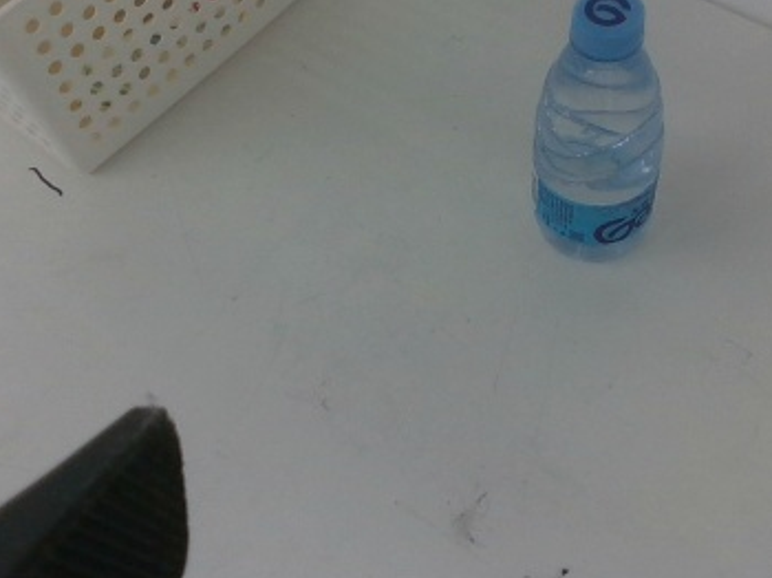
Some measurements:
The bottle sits 14.4 inches from the gripper's fingertips.
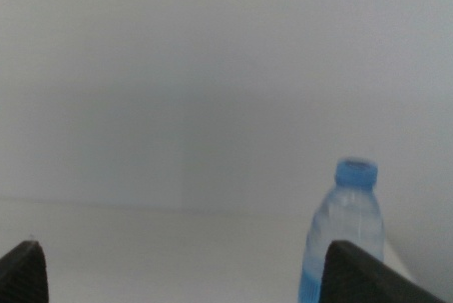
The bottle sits 11.5 inches from the gripper's fingertips.
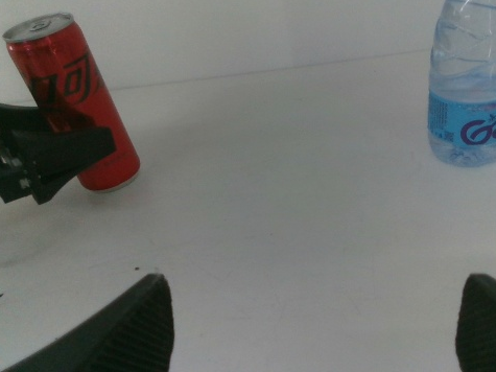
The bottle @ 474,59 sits 10.9 inches from the gripper's fingertips.
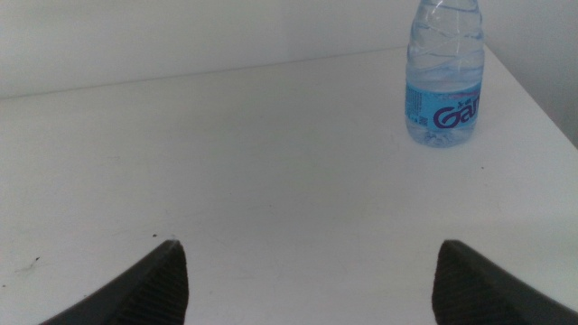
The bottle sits 10.9 inches from the gripper's fingertips.
